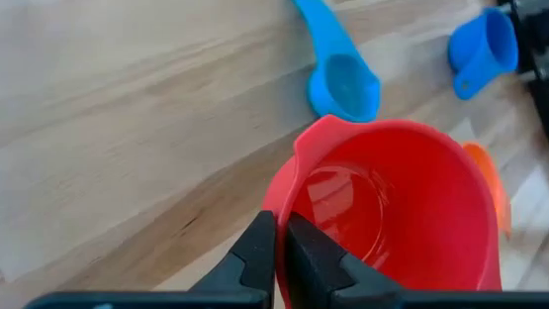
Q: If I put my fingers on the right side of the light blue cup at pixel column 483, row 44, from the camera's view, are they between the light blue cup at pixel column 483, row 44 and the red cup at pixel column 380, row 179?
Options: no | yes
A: no
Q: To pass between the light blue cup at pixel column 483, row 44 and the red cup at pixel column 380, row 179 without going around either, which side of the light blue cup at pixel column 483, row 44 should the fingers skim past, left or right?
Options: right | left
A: left
